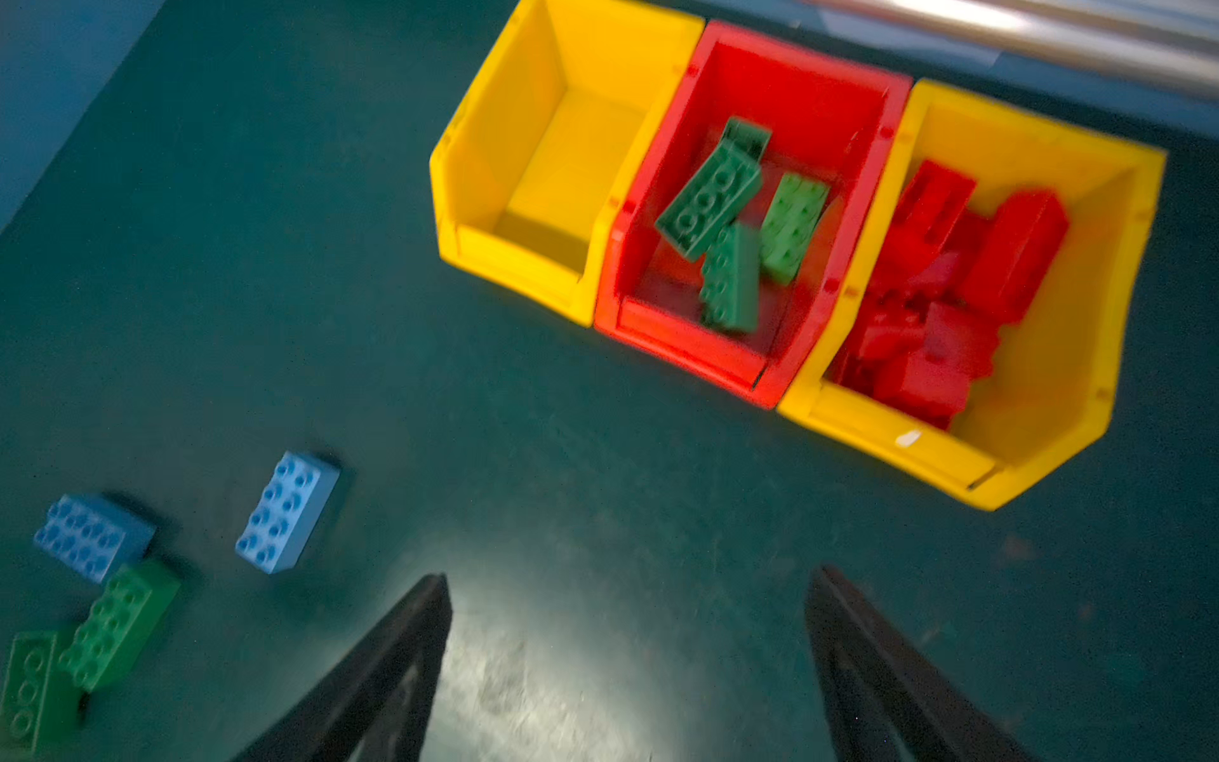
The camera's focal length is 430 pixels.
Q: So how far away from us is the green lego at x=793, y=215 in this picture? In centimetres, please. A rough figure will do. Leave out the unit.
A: 28
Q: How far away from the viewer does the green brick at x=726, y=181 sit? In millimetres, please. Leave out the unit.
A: 268
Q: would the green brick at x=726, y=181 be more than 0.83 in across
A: yes
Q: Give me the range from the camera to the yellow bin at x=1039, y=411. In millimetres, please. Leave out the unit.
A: 210
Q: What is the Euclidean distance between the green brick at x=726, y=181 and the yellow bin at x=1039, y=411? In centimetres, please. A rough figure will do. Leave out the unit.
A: 20
